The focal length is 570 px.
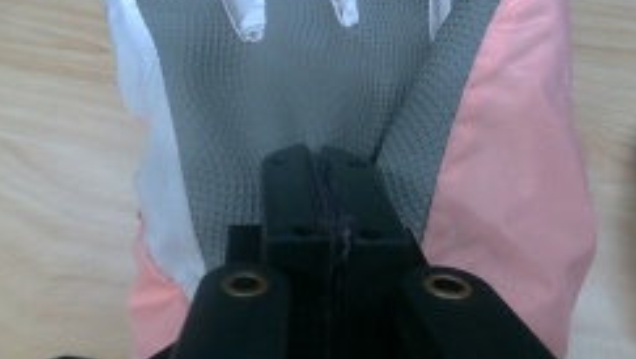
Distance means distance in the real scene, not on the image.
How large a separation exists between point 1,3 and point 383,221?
0.266 m

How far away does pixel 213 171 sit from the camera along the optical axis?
0.125m

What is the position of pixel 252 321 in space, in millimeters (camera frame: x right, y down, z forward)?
(-8, 16, 66)

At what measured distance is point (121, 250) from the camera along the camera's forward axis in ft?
0.687

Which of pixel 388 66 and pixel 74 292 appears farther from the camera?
pixel 74 292

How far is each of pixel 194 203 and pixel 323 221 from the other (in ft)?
0.145

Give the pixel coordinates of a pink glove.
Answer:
[318, 53]

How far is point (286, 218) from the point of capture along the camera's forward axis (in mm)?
87

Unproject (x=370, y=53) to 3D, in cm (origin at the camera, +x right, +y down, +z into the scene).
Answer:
(1.4, -3.6, 16.5)

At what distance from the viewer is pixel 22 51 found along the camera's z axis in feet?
0.834

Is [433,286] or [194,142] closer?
[433,286]

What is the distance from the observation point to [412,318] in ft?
0.232

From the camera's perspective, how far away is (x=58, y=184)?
0.728ft

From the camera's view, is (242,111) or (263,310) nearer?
(263,310)

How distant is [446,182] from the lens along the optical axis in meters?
0.133

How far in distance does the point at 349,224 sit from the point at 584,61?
0.208 metres

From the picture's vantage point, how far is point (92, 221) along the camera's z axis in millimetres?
215

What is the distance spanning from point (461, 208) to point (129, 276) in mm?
129
